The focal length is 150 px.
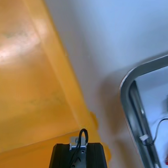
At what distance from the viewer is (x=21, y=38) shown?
197 millimetres

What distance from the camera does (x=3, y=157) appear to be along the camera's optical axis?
0.826 ft

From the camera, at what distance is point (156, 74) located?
20.4 centimetres

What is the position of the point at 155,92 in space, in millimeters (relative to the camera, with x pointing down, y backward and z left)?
(12, -213, -99)

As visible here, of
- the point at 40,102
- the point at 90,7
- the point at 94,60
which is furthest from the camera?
the point at 40,102

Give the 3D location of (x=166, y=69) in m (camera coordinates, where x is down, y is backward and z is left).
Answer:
(-0.020, -0.202, -0.110)

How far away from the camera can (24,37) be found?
0.197 m

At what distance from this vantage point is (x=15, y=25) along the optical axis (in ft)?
0.631

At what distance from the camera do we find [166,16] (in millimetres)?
183

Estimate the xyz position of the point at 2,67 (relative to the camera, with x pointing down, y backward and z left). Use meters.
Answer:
(-0.024, -0.211, 0.116)

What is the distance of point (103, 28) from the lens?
19.1 centimetres

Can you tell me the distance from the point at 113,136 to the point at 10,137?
167mm

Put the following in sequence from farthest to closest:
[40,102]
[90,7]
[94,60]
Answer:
[40,102] → [94,60] → [90,7]

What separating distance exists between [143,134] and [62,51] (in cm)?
15.8

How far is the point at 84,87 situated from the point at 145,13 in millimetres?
123

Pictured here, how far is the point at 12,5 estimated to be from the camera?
0.605ft

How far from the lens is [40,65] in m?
0.209

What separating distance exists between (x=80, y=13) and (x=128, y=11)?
59 millimetres

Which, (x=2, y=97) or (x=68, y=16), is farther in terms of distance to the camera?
(x=2, y=97)

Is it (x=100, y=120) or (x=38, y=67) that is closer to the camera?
(x=38, y=67)

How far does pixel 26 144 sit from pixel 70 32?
194 millimetres

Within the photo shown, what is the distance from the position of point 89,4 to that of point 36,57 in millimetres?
98

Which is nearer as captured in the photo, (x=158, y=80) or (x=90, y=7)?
(x=90, y=7)
